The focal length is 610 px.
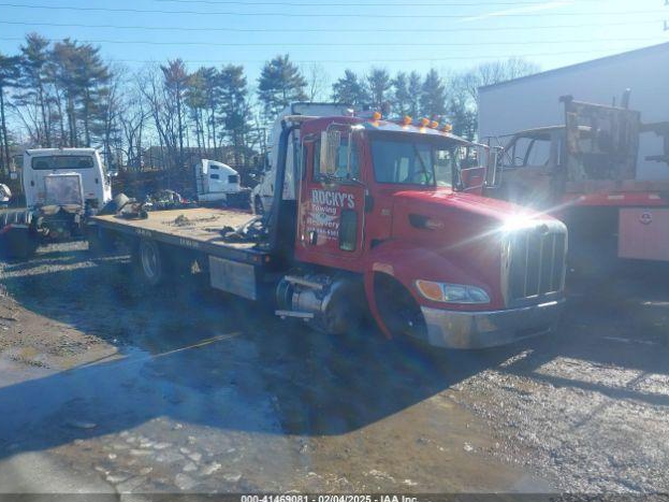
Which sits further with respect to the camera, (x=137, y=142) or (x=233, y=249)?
(x=137, y=142)

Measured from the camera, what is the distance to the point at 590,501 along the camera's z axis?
3.82 m

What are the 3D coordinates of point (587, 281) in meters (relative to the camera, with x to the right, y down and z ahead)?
(4.06, 0.48, 9.84)

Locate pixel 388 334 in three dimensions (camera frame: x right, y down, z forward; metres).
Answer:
(0.59, 0.92, 6.74)

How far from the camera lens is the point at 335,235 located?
7238 millimetres

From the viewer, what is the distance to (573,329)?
814cm

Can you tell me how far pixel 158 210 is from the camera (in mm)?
14549

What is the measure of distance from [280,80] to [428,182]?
43106mm

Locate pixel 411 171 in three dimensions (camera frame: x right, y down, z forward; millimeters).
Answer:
(892, -917, 7080)

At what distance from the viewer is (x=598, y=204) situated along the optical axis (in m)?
9.20

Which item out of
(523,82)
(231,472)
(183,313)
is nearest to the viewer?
(231,472)

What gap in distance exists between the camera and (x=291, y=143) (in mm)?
8027

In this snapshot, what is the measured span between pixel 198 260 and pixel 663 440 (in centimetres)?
775

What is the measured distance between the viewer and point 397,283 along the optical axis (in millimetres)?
6576

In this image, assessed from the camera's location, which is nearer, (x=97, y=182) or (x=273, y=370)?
(x=273, y=370)

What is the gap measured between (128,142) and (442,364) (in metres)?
50.8

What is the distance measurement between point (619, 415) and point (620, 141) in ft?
22.9

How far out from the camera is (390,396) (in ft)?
19.0

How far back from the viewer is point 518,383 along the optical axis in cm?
607

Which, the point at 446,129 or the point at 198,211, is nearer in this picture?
the point at 446,129

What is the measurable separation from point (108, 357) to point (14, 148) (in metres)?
56.5

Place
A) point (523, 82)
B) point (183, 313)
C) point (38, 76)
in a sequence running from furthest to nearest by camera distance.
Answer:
point (38, 76)
point (523, 82)
point (183, 313)

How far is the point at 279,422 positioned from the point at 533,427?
2.07 meters
